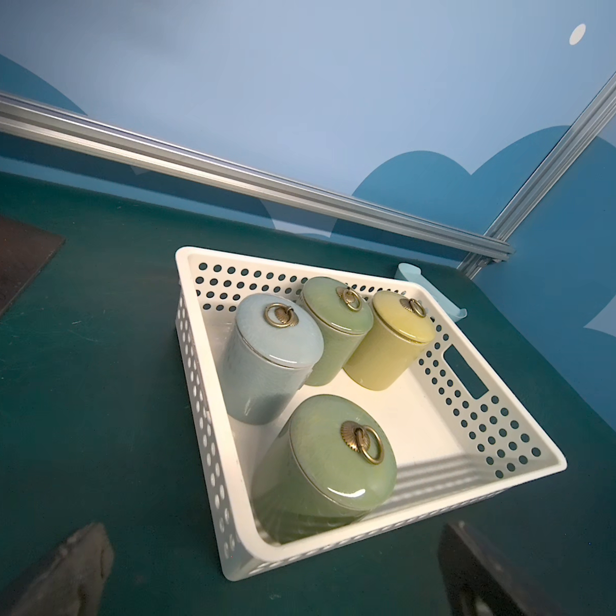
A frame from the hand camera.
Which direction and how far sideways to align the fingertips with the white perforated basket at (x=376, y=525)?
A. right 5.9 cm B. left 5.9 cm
A

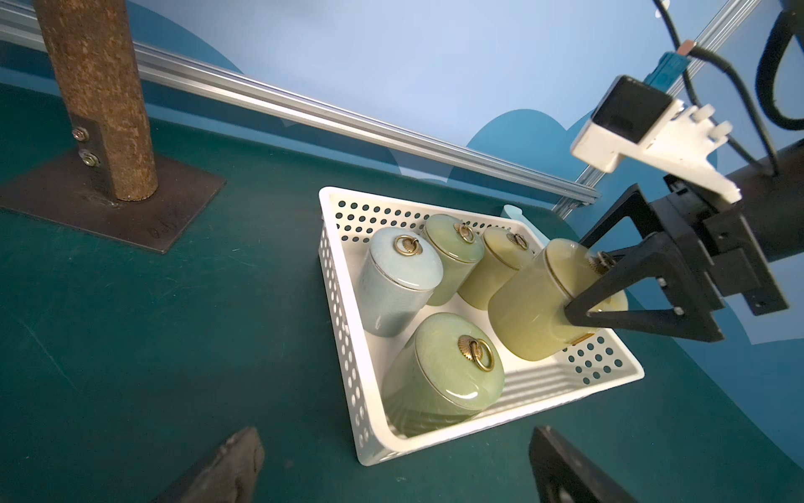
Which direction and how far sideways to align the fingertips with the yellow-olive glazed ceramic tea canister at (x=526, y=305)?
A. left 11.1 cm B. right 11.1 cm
B

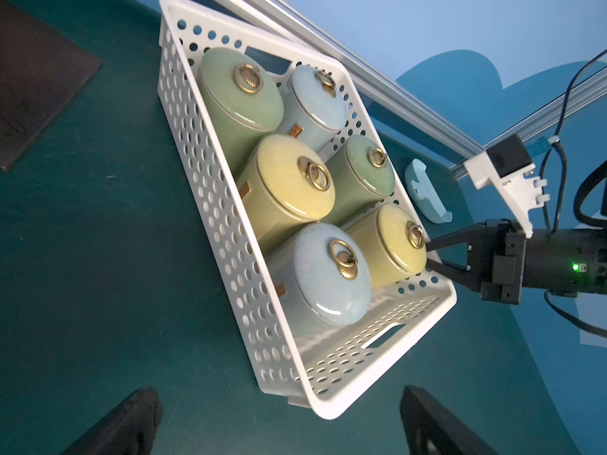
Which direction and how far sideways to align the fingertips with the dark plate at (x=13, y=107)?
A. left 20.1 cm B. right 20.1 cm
A

